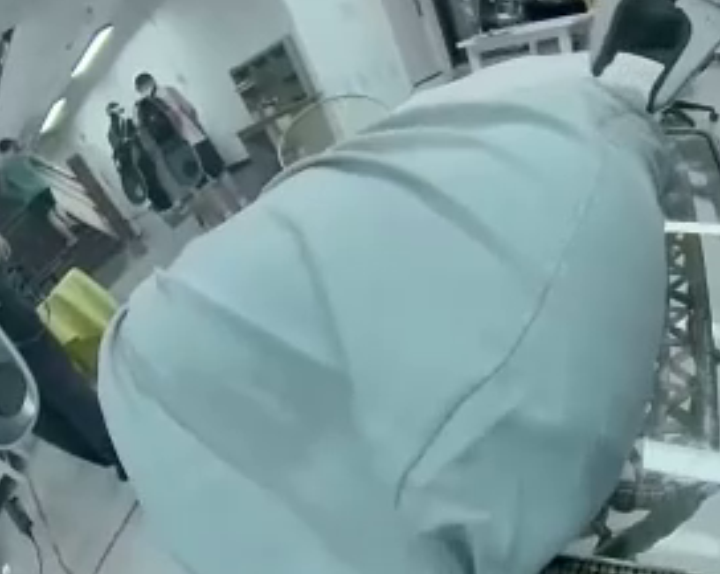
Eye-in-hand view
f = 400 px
What is the direct line distance between the spot at pixel (671, 429) and the spot at pixel (276, 99)?
(a) 3.2 m
(b) 4.6 m
=> (b)
If I'm looking through this camera, how far away is the spot at pixel (276, 99)?
(a) 2.7 m
(b) 4.2 m
=> (b)
Need to know the nearer one: the spot at pixel (321, 78) or the spot at pixel (234, 128).
(a) the spot at pixel (321, 78)
(b) the spot at pixel (234, 128)
=> (a)
The spot at pixel (443, 38) or the spot at pixel (671, 429): which one is farther away from the camera?
(a) the spot at pixel (443, 38)
(b) the spot at pixel (671, 429)
=> (a)
Could you estimate how far the spot at pixel (414, 83) is from the camera?
(a) 8.5 m
(b) 24.0 m
(c) 5.1 m
(d) 14.3 m
=> (c)
How far would I have to move to get from the spot at pixel (443, 38) to the spot at pixel (234, 128) in a straight line?
(a) 3.1 m
(b) 1.4 m
(c) 2.1 m
=> (a)
